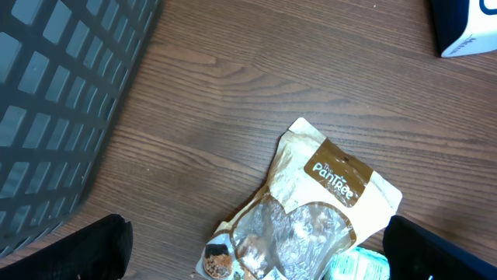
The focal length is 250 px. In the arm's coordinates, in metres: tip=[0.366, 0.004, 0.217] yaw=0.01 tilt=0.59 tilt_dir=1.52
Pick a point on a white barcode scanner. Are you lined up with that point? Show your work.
White barcode scanner: pixel (464, 18)
Going straight down, the gripper lands at: (239, 190)
Offset right in the picture ≈ 0.259 m
Offset up in the picture ≈ 0.206 m
Picture right, in the arm's axes = (cos(yaw), sin(yaw)) = (cos(0.01), sin(0.01)) = (1.000, 0.010)
Picture up, in the arm's axes = (-sin(yaw), cos(yaw)) = (-0.010, 1.000)
Move = offset right × picture right + offset up × picture up = 0.259 × (1.000, 0.010) + 0.206 × (-0.010, 1.000) = (0.257, 0.209) m
New position = tip + move = (0.366, 0.004) + (0.257, 0.209) = (0.623, 0.213) m
Length of the move = √(0.257² + 0.209²) = 0.331 m
Lined up (within 0.02 m)? 0.331 ≥ 0.02, so no
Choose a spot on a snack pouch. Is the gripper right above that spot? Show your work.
Snack pouch: pixel (324, 202)
Going straight down, the gripper lands at: (239, 190)
Offset right in the picture ≈ 0.096 m
Offset up in the picture ≈ -0.010 m
Picture right, in the arm's axes = (cos(yaw), sin(yaw)) = (cos(0.01), sin(0.01)) = (1.000, 0.010)
Picture up, in the arm's axes = (-sin(yaw), cos(yaw)) = (-0.010, 1.000)
Move = offset right × picture right + offset up × picture up = 0.096 × (1.000, 0.010) + (-0.010) × (-0.010, 1.000) = (0.096, -0.009) m
New position = tip + move = (0.366, 0.004) + (0.096, -0.009) = (0.462, -0.005) m
Length of the move = √(0.096² + (-0.009)²) = 0.096 m
Lined up (within 0.02 m)? 0.096 ≥ 0.02, so no
